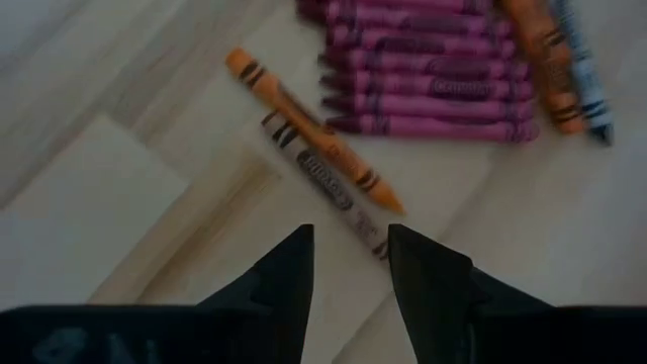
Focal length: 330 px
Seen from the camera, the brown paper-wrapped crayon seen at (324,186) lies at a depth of 13.3 cm.
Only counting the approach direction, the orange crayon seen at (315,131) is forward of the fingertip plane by 3.1 cm.
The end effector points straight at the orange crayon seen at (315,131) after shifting 1.4 cm to the left and 3.1 cm up.
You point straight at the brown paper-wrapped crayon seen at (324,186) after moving 1.1 cm to the left and 0.9 cm up.
